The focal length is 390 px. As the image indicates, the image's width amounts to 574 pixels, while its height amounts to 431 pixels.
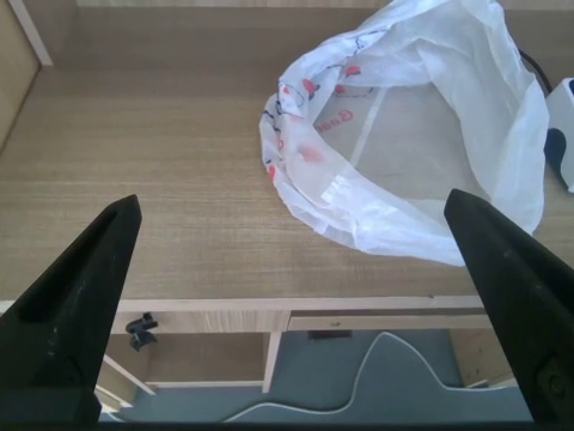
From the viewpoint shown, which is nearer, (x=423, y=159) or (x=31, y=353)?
(x=31, y=353)

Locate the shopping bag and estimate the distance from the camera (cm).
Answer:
[505, 120], 39.4 cm

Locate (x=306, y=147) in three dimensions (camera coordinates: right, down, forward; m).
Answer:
(0.019, -0.062, 0.366)

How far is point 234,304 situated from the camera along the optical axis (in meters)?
0.340

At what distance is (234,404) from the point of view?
0.904 meters

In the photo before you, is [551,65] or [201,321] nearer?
[201,321]

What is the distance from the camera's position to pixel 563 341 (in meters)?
0.080

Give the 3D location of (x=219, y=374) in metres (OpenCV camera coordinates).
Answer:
(-0.142, 0.339, 0.814)

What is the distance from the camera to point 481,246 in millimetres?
111

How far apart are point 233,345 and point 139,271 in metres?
0.562

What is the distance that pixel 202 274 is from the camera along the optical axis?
34.4cm

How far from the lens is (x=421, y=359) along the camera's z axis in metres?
1.013

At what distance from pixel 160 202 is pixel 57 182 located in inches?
4.36

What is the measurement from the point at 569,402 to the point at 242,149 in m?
0.380

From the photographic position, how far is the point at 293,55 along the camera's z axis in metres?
0.527

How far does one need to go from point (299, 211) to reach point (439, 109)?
9.23 inches

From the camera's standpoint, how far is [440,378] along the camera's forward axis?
994 millimetres
